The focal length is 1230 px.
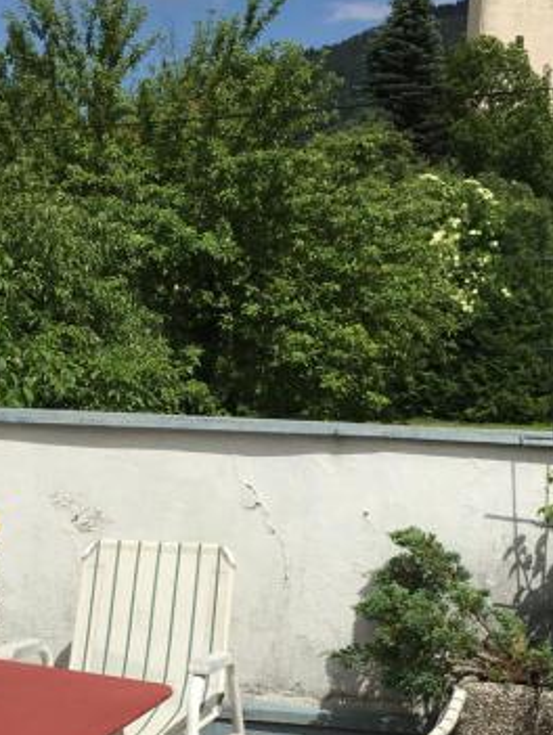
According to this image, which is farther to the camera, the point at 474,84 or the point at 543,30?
the point at 543,30

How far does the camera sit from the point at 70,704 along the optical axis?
10.4 feet

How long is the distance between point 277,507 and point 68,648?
1002 millimetres

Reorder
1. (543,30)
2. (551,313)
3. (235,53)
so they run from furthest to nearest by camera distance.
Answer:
(543,30), (551,313), (235,53)

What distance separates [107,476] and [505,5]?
65.4 metres

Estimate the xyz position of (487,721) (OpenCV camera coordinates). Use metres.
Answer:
(0.66, 1.11, 3.78)

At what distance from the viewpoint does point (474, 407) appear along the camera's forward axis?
20.6 m

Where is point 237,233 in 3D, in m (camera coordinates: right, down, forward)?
(-0.39, -1.30, 12.32)

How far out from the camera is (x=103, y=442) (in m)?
4.61

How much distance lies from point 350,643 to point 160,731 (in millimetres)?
908

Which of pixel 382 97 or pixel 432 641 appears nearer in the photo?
pixel 432 641

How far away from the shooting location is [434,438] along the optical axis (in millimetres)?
4392

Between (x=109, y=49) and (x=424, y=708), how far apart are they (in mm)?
13433

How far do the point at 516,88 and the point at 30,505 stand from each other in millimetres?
46633

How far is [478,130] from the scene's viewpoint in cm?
4512

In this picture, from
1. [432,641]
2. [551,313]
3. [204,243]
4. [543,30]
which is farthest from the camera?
[543,30]

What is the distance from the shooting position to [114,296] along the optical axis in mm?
7094

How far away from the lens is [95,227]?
8804 millimetres

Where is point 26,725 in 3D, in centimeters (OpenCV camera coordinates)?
(-63, 90, 300)

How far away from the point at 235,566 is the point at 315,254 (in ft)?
27.4

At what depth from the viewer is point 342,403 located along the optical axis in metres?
13.2

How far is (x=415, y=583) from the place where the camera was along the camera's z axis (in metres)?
4.37

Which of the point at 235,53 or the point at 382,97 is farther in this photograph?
the point at 382,97
